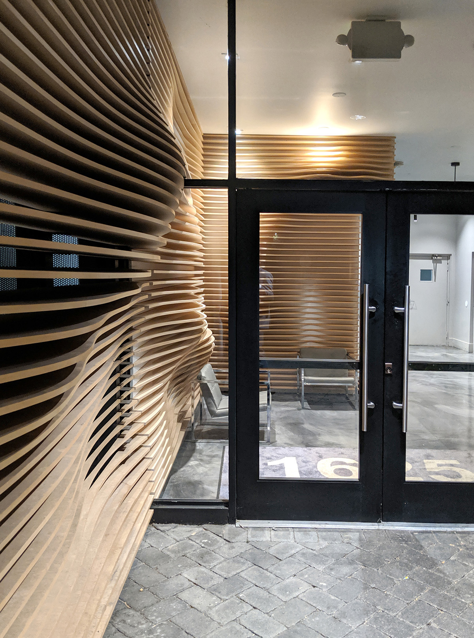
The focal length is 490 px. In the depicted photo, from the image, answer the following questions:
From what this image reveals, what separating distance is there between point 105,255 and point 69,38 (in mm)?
729

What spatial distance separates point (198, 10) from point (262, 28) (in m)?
0.46

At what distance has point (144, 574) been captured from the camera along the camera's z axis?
3039mm

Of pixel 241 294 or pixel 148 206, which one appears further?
pixel 241 294

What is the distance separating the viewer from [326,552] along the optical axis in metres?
3.32

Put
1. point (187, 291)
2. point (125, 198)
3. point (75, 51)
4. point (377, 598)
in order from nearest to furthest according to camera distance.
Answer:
1. point (75, 51)
2. point (125, 198)
3. point (377, 598)
4. point (187, 291)

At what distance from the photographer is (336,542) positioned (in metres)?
3.45

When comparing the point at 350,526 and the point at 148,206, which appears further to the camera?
the point at 350,526

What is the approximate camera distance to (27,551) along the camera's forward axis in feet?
4.42

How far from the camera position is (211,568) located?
3.12 meters

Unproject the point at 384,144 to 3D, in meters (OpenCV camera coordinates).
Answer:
(1.08, -1.28, 3.62)

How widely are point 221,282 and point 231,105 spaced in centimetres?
129

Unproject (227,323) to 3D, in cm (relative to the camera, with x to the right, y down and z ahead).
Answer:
(-7, 4, 370)

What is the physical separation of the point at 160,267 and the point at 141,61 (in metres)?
1.16

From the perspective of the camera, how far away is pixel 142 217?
219 centimetres

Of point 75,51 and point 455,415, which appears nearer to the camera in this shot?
point 75,51

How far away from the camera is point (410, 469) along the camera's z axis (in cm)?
373

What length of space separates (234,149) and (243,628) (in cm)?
303

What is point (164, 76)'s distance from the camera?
3.26 meters

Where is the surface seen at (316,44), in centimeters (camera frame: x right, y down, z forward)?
(57, -197, 355)

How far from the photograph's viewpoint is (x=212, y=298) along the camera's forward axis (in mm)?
3682

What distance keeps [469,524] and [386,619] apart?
4.61 ft

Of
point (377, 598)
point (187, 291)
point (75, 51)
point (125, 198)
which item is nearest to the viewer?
point (75, 51)
